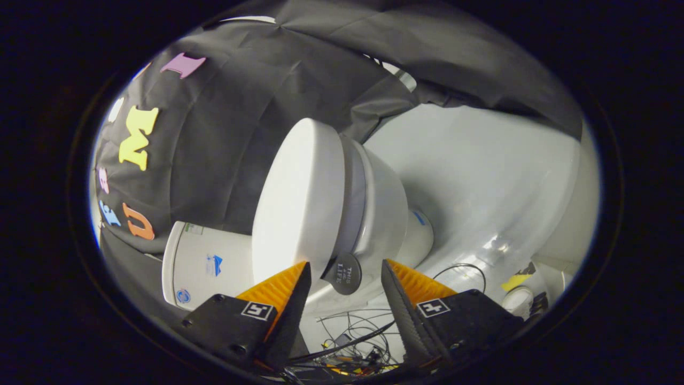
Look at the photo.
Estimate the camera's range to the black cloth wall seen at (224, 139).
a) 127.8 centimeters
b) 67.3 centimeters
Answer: b
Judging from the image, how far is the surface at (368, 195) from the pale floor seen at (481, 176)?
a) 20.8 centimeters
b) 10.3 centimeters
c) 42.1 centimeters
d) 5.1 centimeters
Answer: c
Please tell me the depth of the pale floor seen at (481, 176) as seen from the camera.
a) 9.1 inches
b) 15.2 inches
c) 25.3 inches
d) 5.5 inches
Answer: b
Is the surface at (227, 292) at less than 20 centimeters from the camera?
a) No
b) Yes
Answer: a
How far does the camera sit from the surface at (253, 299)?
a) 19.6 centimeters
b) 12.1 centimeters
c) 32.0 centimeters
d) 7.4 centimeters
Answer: d
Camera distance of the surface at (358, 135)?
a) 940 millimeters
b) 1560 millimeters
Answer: a
